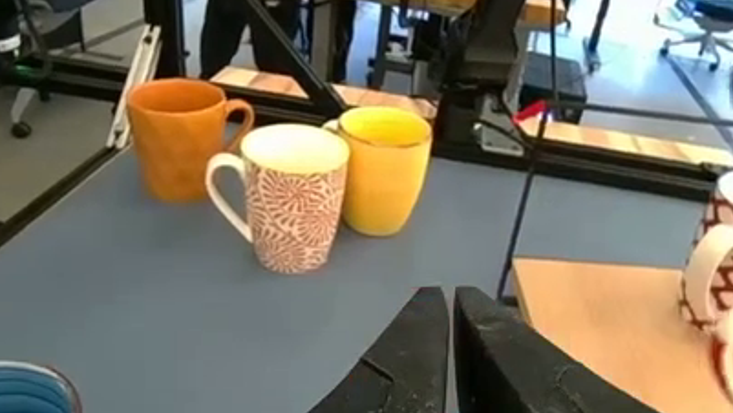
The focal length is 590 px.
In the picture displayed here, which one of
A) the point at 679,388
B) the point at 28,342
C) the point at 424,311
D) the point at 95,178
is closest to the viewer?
the point at 424,311

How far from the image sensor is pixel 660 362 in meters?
0.394

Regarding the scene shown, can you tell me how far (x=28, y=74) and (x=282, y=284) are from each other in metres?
0.547

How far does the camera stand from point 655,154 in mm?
797

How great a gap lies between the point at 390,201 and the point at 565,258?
18.3cm

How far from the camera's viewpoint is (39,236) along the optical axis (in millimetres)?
530

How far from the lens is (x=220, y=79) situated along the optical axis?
90.3 cm

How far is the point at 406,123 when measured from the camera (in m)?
0.573

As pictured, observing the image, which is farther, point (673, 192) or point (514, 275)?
point (673, 192)

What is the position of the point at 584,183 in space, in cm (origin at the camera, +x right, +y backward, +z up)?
(26.9, -72.2, 2.8)

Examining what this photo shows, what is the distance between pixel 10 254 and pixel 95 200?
10.2 centimetres

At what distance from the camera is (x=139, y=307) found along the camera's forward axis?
462mm

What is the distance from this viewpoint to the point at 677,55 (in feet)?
14.989

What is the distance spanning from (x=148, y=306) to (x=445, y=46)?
436mm

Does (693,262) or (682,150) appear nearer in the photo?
(693,262)

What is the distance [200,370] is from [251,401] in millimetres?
46

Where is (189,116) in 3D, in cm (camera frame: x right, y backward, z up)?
(-15.9, -55.2, 8.2)

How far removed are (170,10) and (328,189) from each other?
0.386 meters

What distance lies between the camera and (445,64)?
68.8 centimetres

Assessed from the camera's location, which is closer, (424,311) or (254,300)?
(424,311)

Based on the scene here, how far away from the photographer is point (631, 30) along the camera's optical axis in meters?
4.599

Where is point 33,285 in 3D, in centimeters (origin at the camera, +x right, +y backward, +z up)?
(-25.6, -47.5, -6.2)

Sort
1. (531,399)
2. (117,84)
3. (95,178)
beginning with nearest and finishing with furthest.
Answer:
(531,399) → (95,178) → (117,84)
